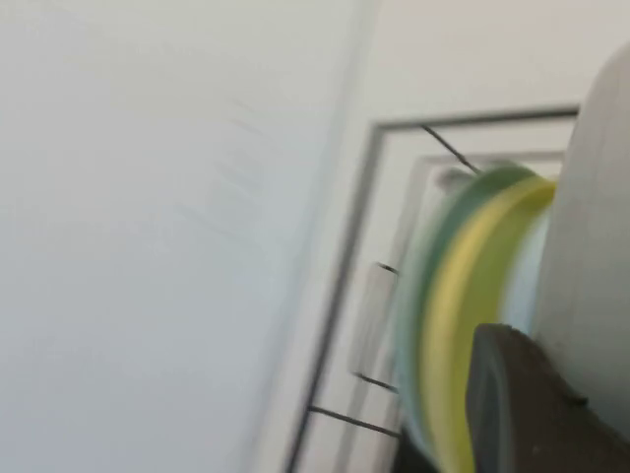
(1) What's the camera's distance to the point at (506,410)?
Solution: about 0.088 metres
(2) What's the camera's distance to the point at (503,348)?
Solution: about 0.105 metres
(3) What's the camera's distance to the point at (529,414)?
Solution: about 0.086 metres
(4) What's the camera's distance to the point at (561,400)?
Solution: about 0.090 metres
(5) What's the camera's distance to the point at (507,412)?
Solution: about 0.087 metres
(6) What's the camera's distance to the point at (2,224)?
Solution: about 0.452 metres
